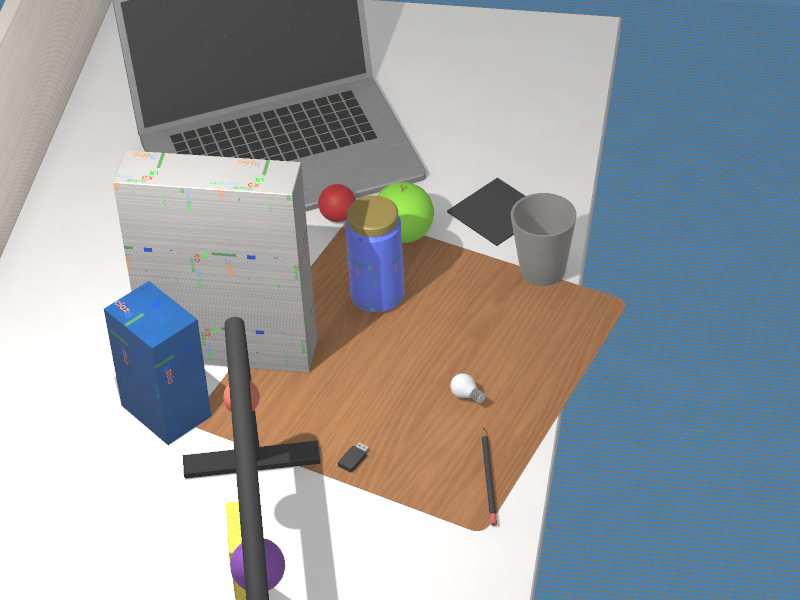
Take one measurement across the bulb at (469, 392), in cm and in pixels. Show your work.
Physical span ≈ 4.3 cm
Edges: (454, 377), (479, 402)
Apparent span = √((479 − 454)² + (402 − 377)²) = 35 px
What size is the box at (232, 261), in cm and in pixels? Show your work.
Physical span ≈ 21.8 cm
Edges: (125, 255), (310, 267)
Apparent span = √((310 − 125)² + (267 − 255)²) = 185 px
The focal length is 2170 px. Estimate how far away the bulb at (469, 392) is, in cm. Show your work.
Distance from the camera = focal length × physical span / apparent span = 2170 × 4.3 / 35 = 266.6 cm
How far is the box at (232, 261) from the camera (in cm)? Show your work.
Distance from the camera = focal length × physical span / apparent span = 2170 × 21.8 / 185 = 255.7 cm
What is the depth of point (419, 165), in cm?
291.5
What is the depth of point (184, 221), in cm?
251.2
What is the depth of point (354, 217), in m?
2.65
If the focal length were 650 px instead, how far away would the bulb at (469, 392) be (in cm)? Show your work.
Distance from the camera = focal length × physical span / apparent span = 650 × 4.3 / 35 = 79.9 cm
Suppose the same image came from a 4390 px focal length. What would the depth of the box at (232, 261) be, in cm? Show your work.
Distance from the camera = focal length × physical span / apparent span = 4390 × 21.8 / 185 = 517.3 cm
